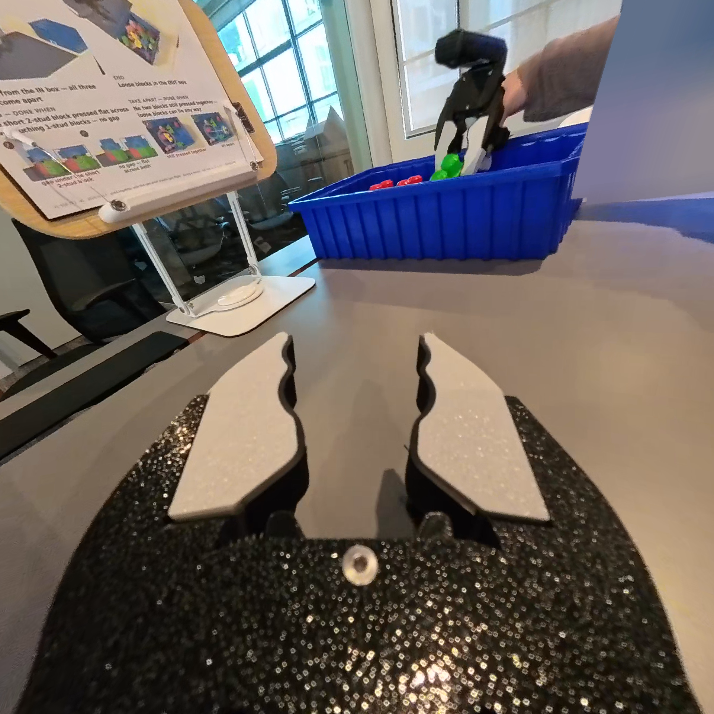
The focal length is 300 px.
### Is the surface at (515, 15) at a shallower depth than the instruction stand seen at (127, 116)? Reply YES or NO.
NO

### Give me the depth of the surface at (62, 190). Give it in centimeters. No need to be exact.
around 30 cm

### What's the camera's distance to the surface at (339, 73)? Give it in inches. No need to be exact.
around 138 in

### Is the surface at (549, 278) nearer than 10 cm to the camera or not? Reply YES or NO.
NO

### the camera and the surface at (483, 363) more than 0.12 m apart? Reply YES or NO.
YES

